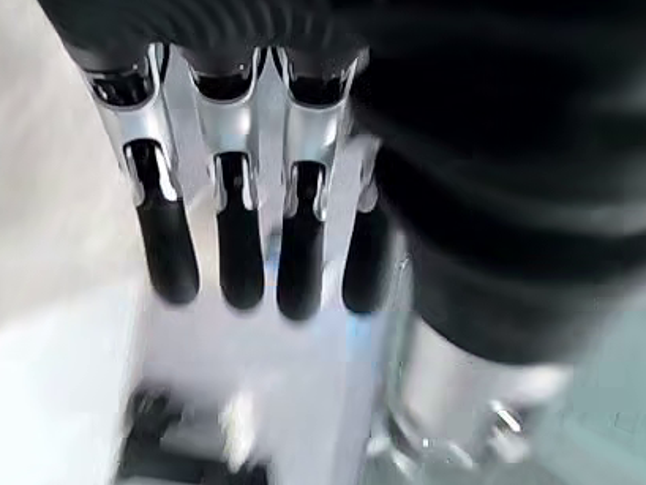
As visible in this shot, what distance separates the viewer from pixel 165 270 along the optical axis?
15.9 cm

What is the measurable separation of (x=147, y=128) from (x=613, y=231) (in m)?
0.095

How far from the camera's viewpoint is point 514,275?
77 mm

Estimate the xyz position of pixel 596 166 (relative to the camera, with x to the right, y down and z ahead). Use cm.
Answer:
(2.8, -0.8, 5.5)

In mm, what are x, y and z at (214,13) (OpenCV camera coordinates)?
(-14, -28, 62)

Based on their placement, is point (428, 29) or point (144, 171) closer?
point (428, 29)

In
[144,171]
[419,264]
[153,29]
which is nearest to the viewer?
[153,29]

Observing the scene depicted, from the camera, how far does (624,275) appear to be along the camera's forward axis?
0.065m

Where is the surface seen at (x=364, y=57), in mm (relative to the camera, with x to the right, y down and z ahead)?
(6, -29, 80)

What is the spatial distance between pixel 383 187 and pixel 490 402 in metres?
0.084

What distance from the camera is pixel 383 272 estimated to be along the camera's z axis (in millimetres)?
135

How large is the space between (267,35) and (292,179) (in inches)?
2.77

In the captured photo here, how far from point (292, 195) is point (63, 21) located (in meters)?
0.078

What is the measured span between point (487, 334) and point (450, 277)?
0.016 m

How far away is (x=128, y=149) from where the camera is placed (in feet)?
0.383

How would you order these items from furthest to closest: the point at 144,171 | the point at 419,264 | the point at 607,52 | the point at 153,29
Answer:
the point at 144,171 → the point at 419,264 → the point at 153,29 → the point at 607,52

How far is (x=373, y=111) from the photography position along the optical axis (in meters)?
0.067

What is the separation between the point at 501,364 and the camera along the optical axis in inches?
4.13

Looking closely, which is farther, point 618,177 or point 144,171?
point 144,171

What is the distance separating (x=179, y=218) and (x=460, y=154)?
0.330ft

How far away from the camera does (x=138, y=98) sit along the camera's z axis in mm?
104

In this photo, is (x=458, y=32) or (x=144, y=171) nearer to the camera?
(x=458, y=32)

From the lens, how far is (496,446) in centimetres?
13.8
